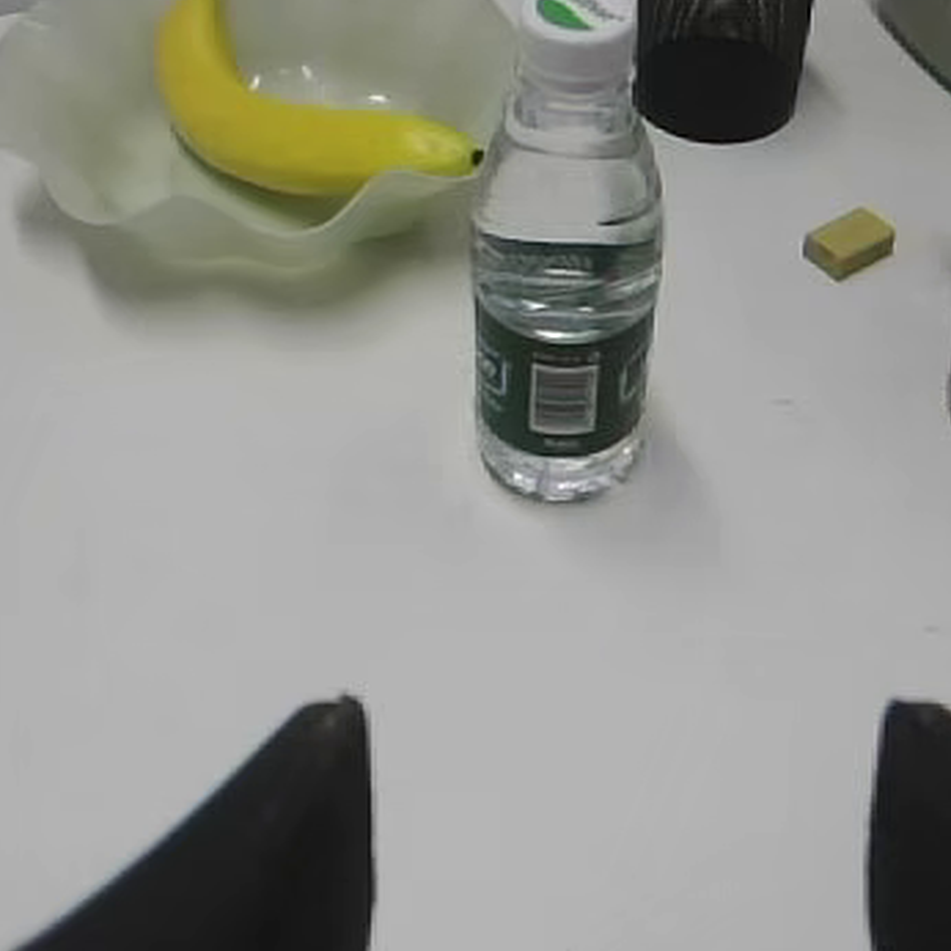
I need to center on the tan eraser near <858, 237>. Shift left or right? right
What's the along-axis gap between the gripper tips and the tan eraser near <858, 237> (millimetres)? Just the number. 435
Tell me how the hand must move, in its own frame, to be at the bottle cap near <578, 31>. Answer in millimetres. left by 7, up by 48, forward by 253
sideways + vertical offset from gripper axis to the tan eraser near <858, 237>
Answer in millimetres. right by 102, down by 46
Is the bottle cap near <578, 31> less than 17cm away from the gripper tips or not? no
